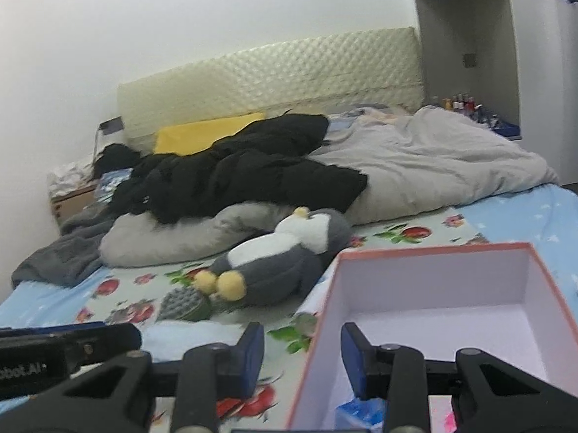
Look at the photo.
Estimate the grey plush toy's real width, not how big it looks in the image.
Roughly 12.2 centimeters.
The grey plush toy is how far from the camera?
61.3 centimeters or so.
